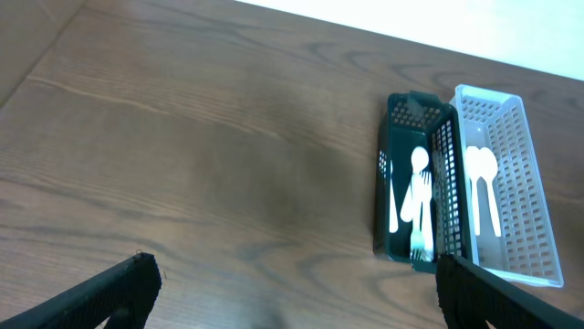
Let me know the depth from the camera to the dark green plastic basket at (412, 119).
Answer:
The z-distance from the camera to the dark green plastic basket at (412, 119) is 22 inches.
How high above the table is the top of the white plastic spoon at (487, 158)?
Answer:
Measured up from the table, the highest point of the white plastic spoon at (487, 158) is at 1 inch.
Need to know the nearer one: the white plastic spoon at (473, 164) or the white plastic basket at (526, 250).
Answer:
Comparing the white plastic spoon at (473, 164) with the white plastic basket at (526, 250), the nearer to the camera is the white plastic basket.
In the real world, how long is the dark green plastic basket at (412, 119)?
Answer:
Based on the photo, the length of the dark green plastic basket at (412, 119) is estimated at 12 inches.
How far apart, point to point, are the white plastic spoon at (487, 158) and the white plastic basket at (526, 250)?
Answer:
The white plastic spoon at (487, 158) and the white plastic basket at (526, 250) are 7 inches apart.
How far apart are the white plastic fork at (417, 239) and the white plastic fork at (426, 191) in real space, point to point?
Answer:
The white plastic fork at (417, 239) and the white plastic fork at (426, 191) sit about 4 inches from each other.
